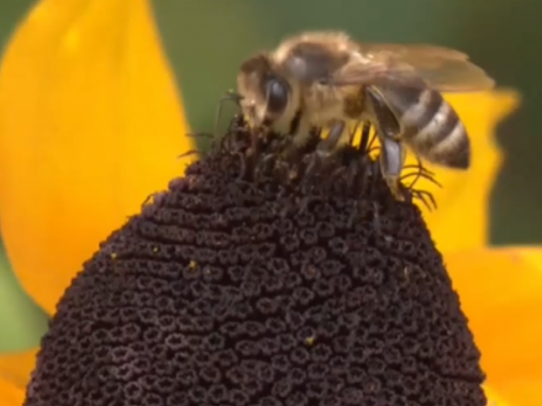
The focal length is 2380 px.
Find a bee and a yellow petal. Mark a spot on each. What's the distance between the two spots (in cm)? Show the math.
Bee: at (363, 94), depth ≈ 12.5 cm
Yellow petal: at (80, 117), depth ≈ 12.8 cm
Offset in the image plane ≈ 1.5 cm
Depth offset = 12.8 - 12.5 = 0.3 cm
Distance = sqrt(offset in the image plane^2 + depth offset^2) = sqrt(1.5^2 + 0.3^2) = 1.5 cm
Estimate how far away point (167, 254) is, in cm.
11.6
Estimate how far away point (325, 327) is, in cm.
11.4
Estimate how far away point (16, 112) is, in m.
0.13
